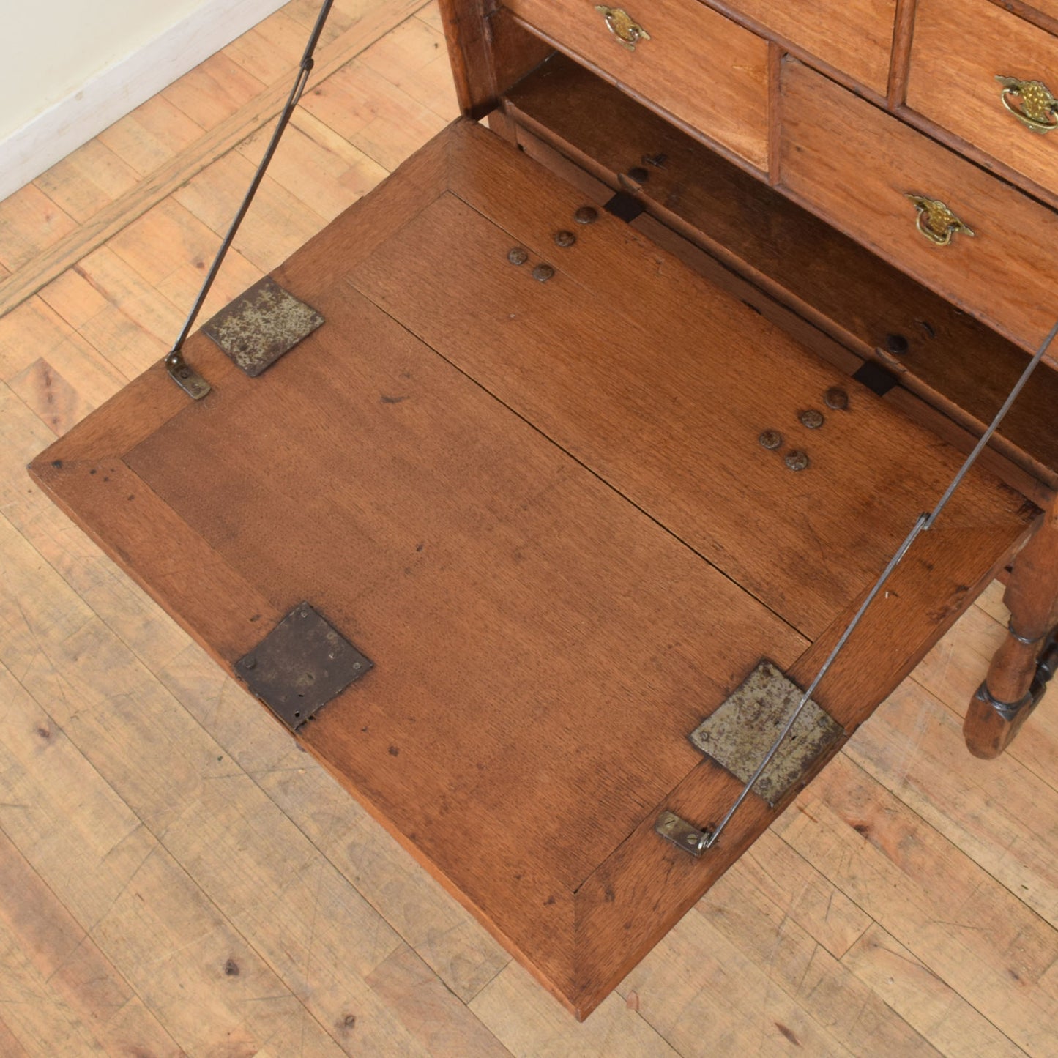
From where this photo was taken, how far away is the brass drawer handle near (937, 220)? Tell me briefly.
2.03 m.

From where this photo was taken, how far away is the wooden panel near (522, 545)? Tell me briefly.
2.15 m.

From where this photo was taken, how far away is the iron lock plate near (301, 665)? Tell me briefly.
2.10 m.

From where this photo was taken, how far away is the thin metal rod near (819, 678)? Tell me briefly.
1.99 m.

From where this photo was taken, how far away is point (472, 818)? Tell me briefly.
2.00 m.

